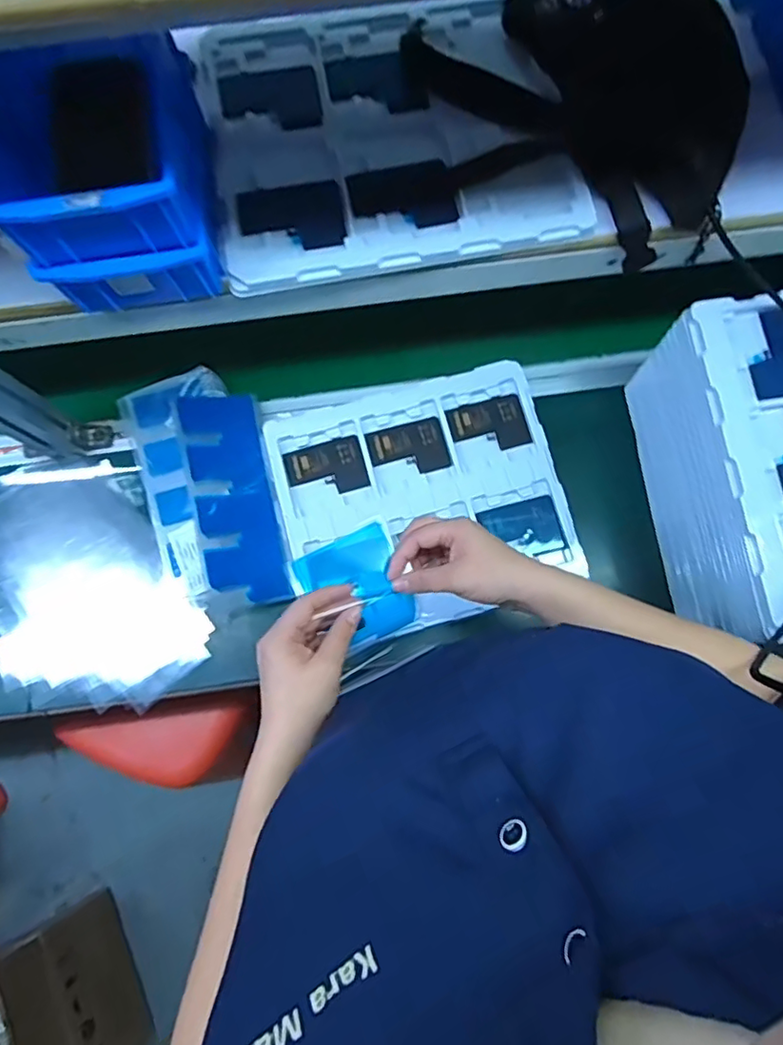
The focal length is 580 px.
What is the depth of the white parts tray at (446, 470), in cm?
67.9
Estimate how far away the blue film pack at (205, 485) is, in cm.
67.1
